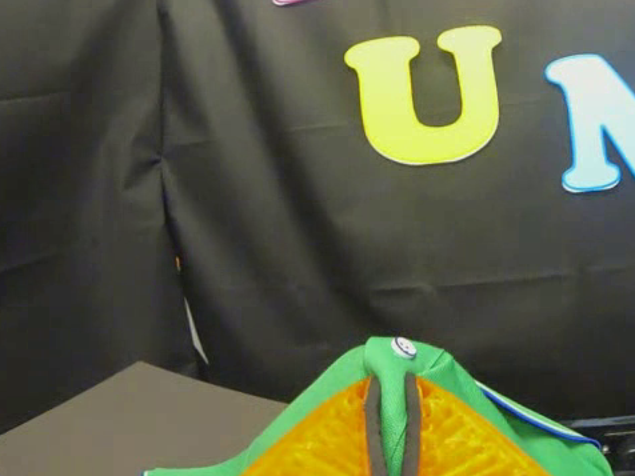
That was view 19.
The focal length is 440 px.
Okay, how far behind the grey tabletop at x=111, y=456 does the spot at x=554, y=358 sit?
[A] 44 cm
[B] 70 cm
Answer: A
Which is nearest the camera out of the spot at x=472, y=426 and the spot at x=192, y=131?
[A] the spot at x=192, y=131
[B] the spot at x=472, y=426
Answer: B
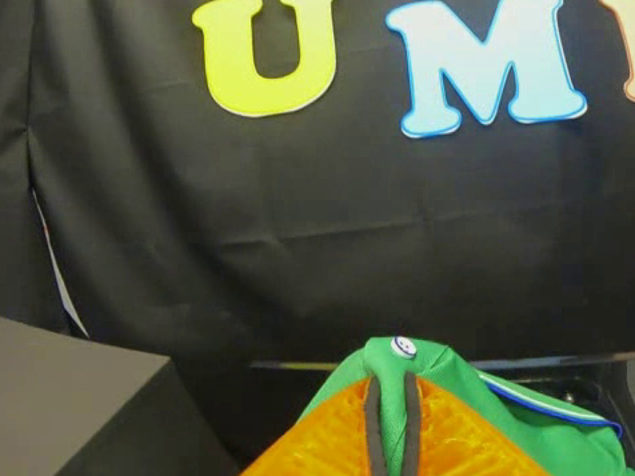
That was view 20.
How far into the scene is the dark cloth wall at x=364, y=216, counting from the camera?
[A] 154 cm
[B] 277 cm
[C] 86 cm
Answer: C
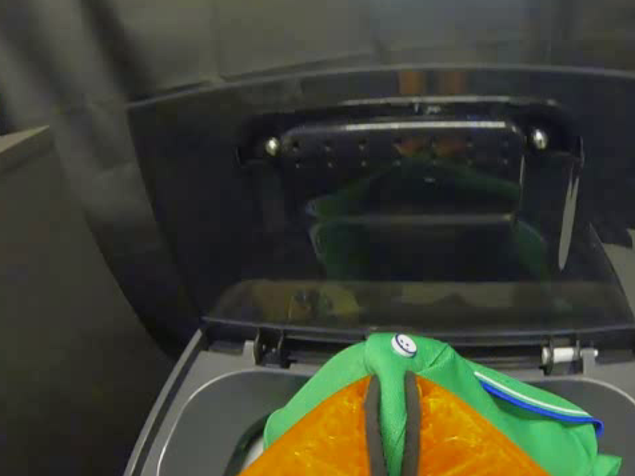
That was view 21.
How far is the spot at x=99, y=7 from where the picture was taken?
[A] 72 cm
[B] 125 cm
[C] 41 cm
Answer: A
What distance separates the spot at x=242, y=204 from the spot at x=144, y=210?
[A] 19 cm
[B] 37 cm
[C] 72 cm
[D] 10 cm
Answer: C
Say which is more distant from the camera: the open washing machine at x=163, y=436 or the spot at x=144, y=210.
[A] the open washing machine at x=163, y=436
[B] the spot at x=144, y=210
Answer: B
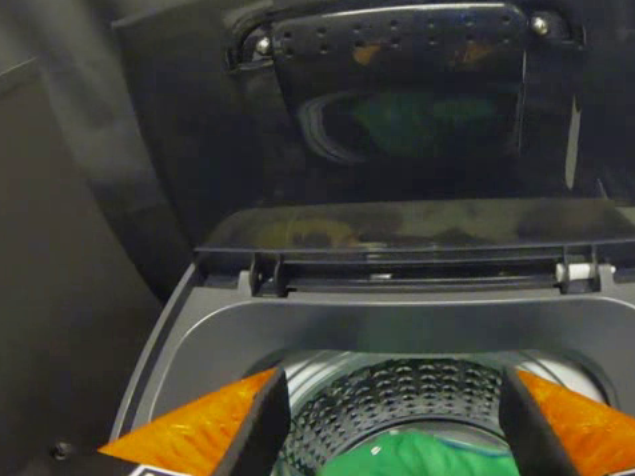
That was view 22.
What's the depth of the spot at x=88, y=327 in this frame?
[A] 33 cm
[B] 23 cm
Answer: A
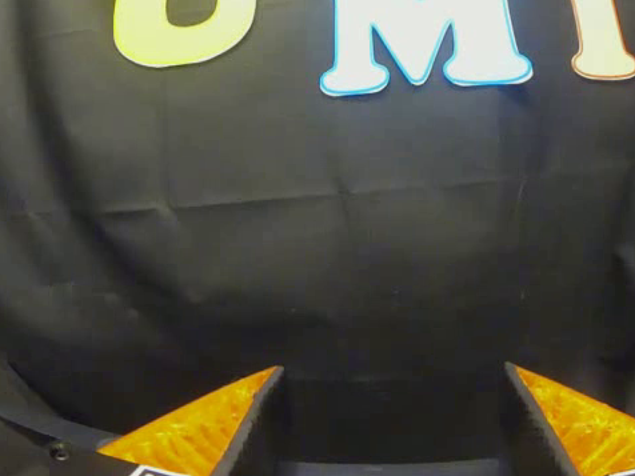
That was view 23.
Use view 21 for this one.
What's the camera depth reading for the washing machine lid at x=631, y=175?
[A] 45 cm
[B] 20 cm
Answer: B
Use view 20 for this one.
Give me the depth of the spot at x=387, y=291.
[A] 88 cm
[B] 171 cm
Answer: A
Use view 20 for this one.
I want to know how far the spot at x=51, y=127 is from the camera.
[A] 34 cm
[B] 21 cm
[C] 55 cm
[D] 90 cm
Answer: D
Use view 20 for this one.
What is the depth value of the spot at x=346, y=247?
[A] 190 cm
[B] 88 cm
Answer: B
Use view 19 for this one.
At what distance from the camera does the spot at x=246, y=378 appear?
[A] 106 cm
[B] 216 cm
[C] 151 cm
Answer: A
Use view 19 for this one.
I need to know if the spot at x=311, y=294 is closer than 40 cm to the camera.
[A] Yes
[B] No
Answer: B
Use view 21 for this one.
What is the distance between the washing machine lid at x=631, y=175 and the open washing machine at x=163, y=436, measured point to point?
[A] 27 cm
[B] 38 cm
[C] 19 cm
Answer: B
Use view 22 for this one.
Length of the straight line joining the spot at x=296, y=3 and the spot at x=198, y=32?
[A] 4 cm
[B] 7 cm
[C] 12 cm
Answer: B
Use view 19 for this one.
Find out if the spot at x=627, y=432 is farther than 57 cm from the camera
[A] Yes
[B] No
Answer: B
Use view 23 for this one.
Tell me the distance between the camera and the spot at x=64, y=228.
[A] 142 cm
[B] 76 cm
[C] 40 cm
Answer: B
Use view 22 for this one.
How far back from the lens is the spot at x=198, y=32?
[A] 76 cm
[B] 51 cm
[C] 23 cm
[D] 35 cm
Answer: C
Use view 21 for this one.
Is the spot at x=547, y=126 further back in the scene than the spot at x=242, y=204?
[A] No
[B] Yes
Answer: A
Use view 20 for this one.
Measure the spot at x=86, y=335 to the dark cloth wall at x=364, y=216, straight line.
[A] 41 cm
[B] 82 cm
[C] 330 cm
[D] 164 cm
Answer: B
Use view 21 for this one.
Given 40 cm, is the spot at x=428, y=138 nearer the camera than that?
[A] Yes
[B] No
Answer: A
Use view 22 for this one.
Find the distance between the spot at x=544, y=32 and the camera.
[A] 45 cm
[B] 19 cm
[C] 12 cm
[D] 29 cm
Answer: B
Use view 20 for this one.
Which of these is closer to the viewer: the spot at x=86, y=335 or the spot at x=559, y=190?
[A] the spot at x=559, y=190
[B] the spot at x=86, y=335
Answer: A
